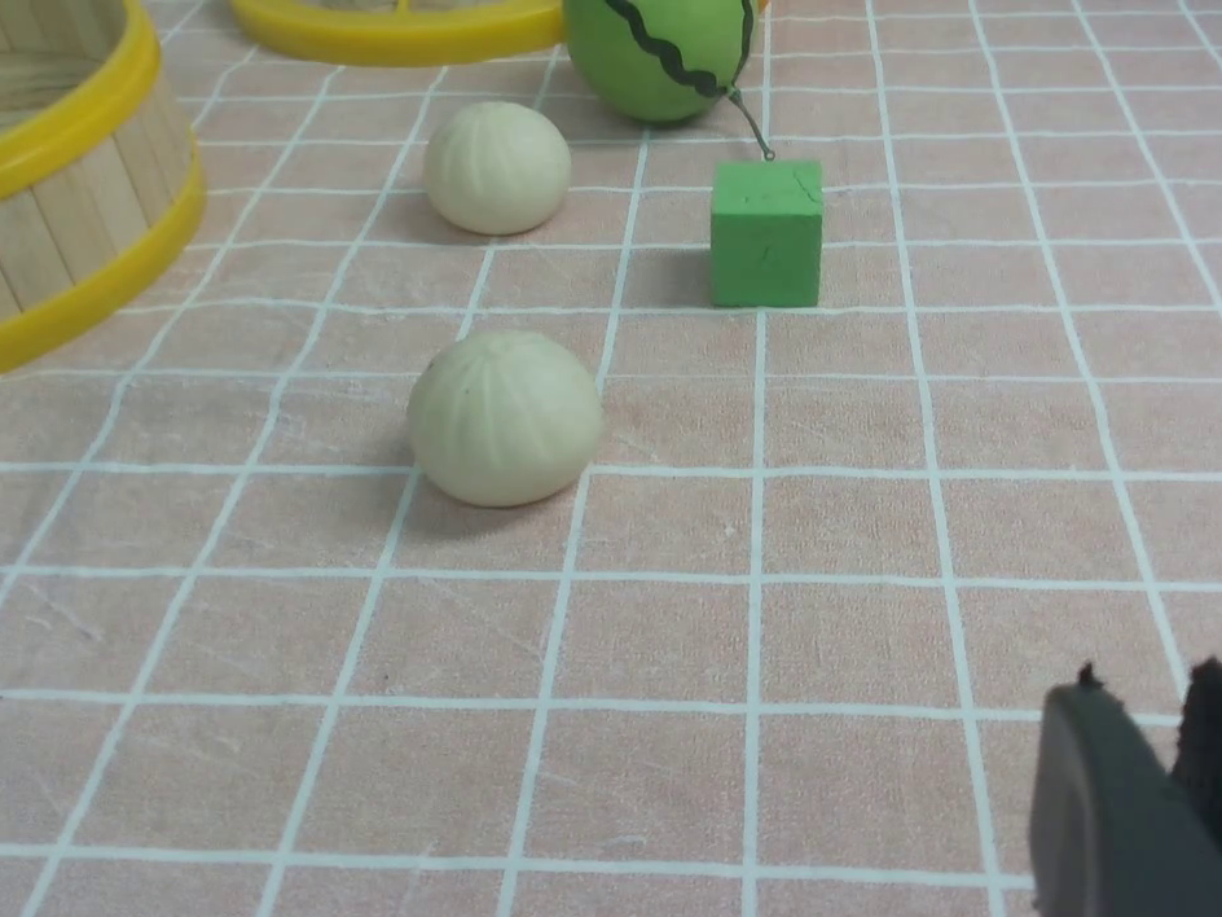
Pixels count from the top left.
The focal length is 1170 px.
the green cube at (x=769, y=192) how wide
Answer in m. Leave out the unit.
0.036

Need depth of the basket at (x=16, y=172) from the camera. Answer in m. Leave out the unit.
0.366

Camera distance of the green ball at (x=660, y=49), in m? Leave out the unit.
0.450

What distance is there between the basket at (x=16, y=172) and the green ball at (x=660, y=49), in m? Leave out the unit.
0.226

